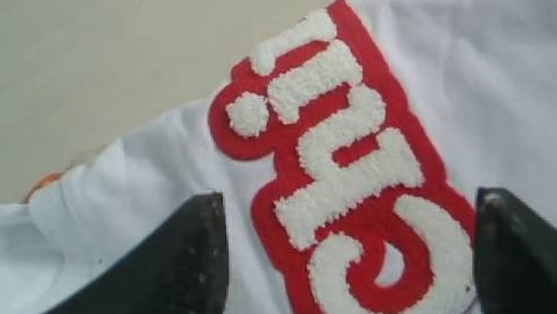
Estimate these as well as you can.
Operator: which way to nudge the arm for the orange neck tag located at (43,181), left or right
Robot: Left.
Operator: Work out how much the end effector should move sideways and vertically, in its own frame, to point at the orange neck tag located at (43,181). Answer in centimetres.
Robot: 17.0cm left; 9.3cm down.
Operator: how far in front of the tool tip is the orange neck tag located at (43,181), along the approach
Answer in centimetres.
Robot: 18.0cm.
